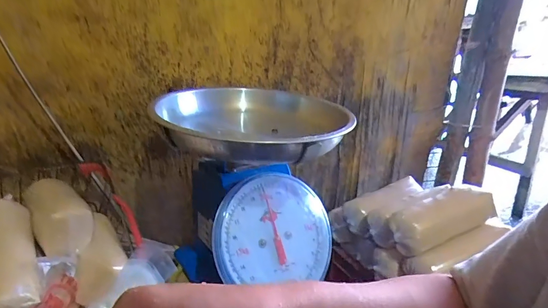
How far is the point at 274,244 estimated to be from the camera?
568 millimetres

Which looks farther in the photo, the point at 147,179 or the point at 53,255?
the point at 147,179

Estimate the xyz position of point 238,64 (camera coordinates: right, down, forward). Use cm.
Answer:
(-7.2, -17.9, 70.6)

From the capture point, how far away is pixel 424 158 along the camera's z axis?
117.2cm

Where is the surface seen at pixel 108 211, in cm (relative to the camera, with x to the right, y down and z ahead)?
(-31.7, 11.1, 67.6)

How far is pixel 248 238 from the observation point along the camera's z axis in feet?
1.791

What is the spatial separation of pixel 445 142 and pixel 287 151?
3.165 feet

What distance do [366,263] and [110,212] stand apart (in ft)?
1.756

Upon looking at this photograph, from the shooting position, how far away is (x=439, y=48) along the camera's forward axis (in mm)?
1017

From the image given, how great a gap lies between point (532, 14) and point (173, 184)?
118.2 cm

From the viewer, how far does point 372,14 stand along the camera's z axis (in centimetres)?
80.6

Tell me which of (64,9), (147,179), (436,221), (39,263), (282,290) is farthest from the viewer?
(147,179)

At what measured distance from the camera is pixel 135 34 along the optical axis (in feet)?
1.954

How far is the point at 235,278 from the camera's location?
0.525m

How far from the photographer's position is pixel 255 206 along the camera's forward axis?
565 millimetres

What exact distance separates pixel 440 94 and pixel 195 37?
0.815 metres

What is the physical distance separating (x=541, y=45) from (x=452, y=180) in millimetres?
539

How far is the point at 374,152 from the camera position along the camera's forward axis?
104.0 centimetres

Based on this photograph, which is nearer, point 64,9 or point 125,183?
point 64,9

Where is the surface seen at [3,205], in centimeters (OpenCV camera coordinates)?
(-32.1, 6.2, 41.9)

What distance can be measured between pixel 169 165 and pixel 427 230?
52.0cm

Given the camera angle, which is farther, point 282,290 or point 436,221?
point 436,221

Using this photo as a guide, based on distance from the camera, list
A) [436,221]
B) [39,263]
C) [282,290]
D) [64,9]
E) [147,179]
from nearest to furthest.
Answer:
[282,290], [39,263], [64,9], [436,221], [147,179]
